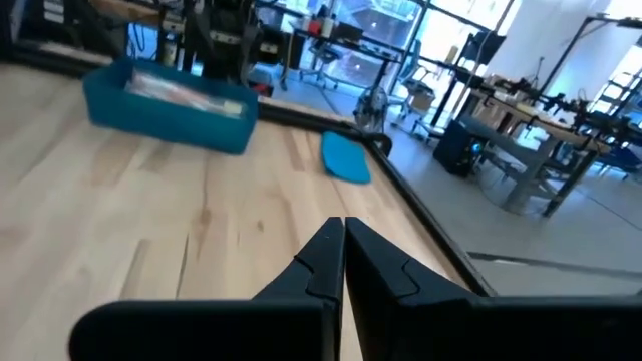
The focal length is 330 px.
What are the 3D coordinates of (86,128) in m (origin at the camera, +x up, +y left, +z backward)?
(0.071, 0.336, -0.469)

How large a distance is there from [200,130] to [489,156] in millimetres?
3479

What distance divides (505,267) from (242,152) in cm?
219.8

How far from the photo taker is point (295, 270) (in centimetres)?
6.9

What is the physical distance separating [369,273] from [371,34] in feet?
13.576

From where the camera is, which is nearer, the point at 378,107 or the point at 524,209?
the point at 524,209

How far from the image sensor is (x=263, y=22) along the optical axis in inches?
20.26

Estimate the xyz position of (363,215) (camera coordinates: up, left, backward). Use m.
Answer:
(-0.058, -0.069, -0.514)

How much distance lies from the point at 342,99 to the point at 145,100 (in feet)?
11.677

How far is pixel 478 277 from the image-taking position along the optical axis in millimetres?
438

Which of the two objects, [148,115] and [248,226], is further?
[148,115]

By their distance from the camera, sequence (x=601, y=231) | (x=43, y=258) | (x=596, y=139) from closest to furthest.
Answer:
1. (x=43, y=258)
2. (x=596, y=139)
3. (x=601, y=231)

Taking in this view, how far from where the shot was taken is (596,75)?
10.654ft

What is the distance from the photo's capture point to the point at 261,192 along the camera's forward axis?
0.475 m

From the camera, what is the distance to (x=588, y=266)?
8.367ft

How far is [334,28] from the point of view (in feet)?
10.990

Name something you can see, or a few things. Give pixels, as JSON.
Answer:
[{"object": "windows", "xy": [386, 20]}]

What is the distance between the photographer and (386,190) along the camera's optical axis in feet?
2.031
